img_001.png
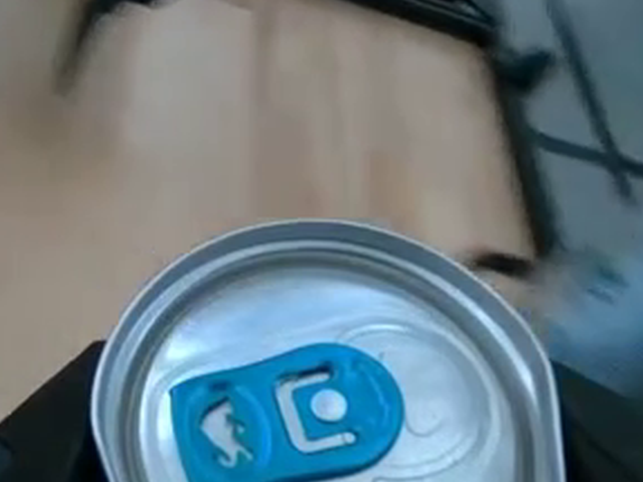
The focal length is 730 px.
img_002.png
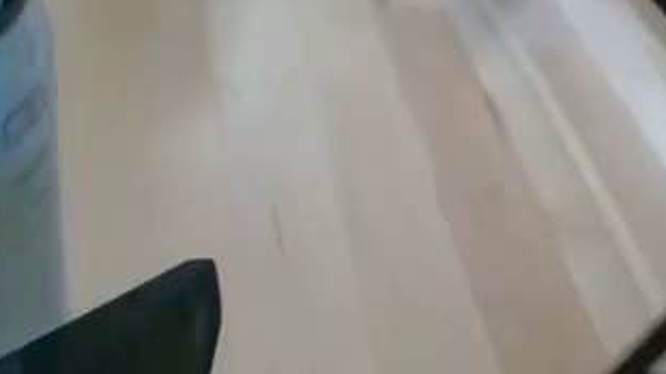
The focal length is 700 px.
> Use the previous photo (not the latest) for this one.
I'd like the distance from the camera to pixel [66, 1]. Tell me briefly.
Around 21.2 inches.
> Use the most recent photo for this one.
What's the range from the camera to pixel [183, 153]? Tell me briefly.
Pixel [183, 153] sits about 11.5 inches away.
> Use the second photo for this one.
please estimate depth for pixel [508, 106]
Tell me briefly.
The camera is 14.6 inches from pixel [508, 106].
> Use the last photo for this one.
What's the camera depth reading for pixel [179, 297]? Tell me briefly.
Somewhere near 3.7 inches.
